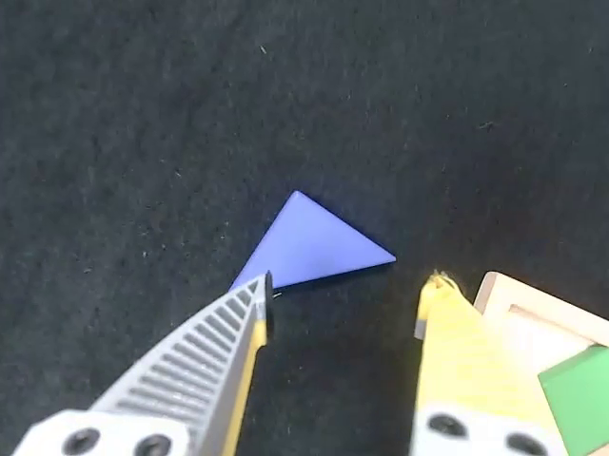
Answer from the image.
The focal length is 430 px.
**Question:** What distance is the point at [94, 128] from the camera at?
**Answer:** About 0.160 meters

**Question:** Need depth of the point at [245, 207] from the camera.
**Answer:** About 0.166 meters

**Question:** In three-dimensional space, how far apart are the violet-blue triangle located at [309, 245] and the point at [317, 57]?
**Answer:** About 0.078 meters

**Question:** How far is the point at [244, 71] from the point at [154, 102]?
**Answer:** About 0.036 meters

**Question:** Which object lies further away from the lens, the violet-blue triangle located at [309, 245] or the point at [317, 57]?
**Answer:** The point at [317, 57]

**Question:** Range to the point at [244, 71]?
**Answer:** About 0.169 meters

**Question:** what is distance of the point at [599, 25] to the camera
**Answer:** About 0.190 meters

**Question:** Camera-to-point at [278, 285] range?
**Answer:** About 0.149 meters

